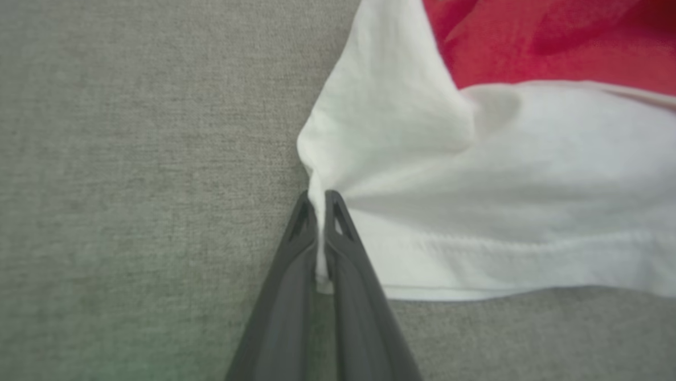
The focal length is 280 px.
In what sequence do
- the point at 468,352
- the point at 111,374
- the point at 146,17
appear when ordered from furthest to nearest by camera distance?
1. the point at 146,17
2. the point at 468,352
3. the point at 111,374

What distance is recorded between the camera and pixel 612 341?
0.355ft

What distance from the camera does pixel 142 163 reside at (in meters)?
0.092

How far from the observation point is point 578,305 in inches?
4.35

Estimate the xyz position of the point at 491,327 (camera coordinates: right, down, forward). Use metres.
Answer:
(0.054, 0.048, 0.100)

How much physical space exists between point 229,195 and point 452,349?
0.091 metres

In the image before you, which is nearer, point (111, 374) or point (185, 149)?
point (111, 374)

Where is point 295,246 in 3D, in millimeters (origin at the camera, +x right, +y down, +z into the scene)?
(-12, 15, 76)

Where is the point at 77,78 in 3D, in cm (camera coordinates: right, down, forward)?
(-10.2, -4.4, 10.0)

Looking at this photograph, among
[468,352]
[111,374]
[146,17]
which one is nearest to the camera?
[111,374]

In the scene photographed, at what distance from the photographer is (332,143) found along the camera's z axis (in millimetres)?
99

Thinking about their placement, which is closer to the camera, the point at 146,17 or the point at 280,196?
the point at 280,196

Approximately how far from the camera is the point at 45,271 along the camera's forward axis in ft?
0.246

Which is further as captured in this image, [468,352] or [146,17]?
[146,17]

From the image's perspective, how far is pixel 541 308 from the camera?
0.350 ft

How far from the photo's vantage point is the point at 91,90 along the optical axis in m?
0.099

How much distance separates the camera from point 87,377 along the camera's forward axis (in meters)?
0.069

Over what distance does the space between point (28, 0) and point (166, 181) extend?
0.126 meters

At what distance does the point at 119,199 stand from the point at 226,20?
3.71 inches

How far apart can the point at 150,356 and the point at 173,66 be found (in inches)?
4.13

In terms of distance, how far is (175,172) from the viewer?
3.65 inches

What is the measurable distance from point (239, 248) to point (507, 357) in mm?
99

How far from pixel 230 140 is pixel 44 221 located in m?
0.063
